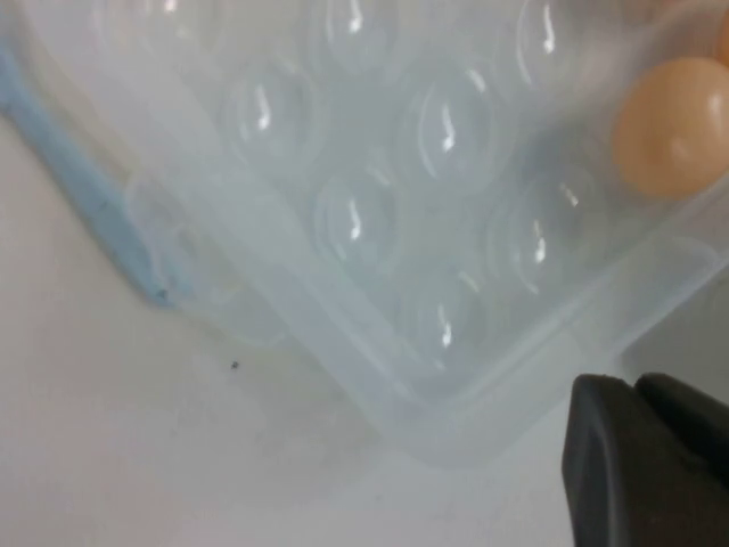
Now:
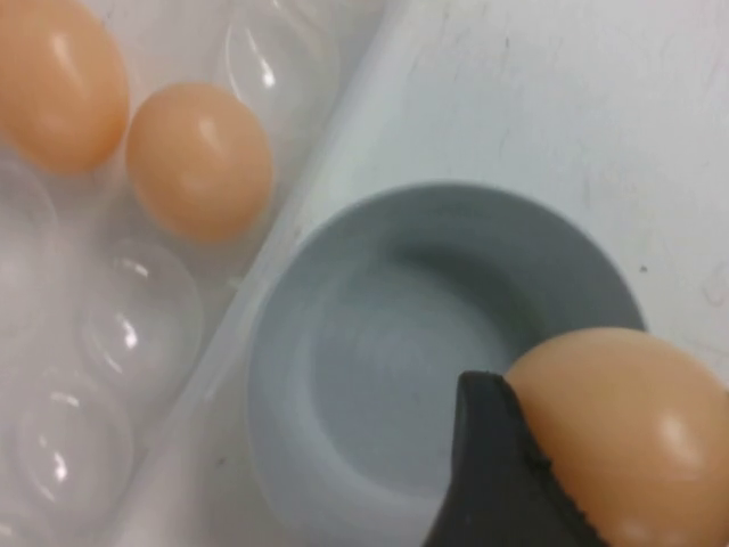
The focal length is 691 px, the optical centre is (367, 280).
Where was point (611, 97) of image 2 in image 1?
out of view
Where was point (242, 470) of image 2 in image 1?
[682, 310]
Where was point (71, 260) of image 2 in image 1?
[600, 77]
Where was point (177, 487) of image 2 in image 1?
[619, 305]
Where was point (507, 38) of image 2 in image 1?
out of view
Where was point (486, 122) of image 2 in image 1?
out of view
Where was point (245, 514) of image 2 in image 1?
[670, 348]
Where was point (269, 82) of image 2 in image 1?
out of view
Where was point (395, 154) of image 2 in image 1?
out of view
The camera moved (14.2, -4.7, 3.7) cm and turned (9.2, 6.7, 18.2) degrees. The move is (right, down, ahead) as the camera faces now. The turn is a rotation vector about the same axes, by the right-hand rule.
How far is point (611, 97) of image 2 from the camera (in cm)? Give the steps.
Same point in image 1: out of view, so can't triangulate
Estimated depth: about 25.8 cm
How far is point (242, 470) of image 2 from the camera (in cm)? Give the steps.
Same point in image 1: (682, 310)
Lens distortion: small
With the camera's turn undone = (682, 310) rotated by (-9.2, -6.7, -18.2) degrees = (603, 332)
Disparity in x = 603 - 242 = 361 px
Pixels from centre = 603 - 367 = 236 px
Depth = (focal length * move right - pixels from centre * move ahead) / disparity = (691 * 14.2 - 236 * 3.7) / 361 = (9812.2 - 873.2) / 361 = 8939 / 361 = 24.8 cm
